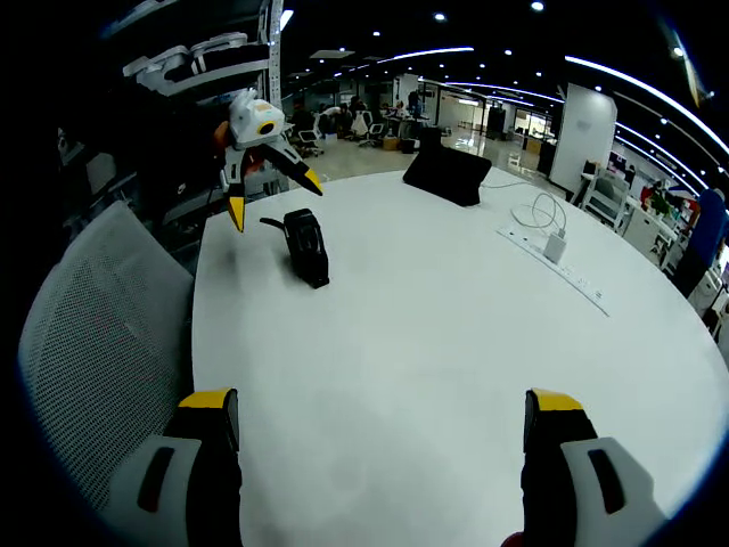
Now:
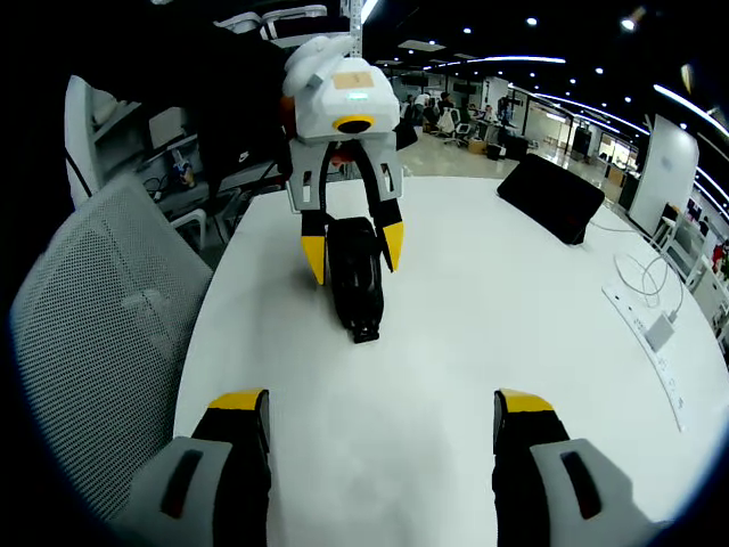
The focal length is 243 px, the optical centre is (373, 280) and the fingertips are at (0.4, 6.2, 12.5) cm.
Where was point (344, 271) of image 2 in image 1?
[300, 242]
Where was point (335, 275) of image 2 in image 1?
[295, 246]
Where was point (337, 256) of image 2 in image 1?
[295, 234]
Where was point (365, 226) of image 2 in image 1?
[307, 212]
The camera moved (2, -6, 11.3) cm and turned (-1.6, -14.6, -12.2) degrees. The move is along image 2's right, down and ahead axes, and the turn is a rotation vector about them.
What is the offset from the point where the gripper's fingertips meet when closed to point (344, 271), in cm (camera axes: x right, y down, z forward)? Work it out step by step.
Same point in image 1: (300, 242)
Lens distortion: too large to triangulate
Depth ≈ 19.4 cm
Right of the camera = (x - centre x) × depth / focal length = (344 - 373) × 19.4 / 243 = -2.3 cm
Down from the camera = (y - centre y) × depth / focal length = (271 - 280) × 19.4 / 243 = -0.7 cm
Offset = (right, down, depth) - fingertips = (-2.3, -0.7, 19.4) - (0.4, 6.2, 12.5) = (-2.7, -6.9, 6.9) cm
Between the fingers? no
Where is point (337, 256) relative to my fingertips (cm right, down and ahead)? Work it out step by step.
Same point in image 1: (295, 234)
Lens distortion: too large to triangulate
Depth ≈ 19.3 cm
Right of the camera = (x - centre x) × depth / focal length = (337 - 373) × 19.3 / 243 = -2.9 cm
Down from the camera = (y - centre y) × depth / focal length = (256 - 280) × 19.3 / 243 = -1.9 cm
Offset = (right, down, depth) - fingertips = (-2.9, -1.9, 19.3) - (0.4, 6.2, 12.5) = (-3.3, -8.1, 6.8) cm
Between the fingers? no
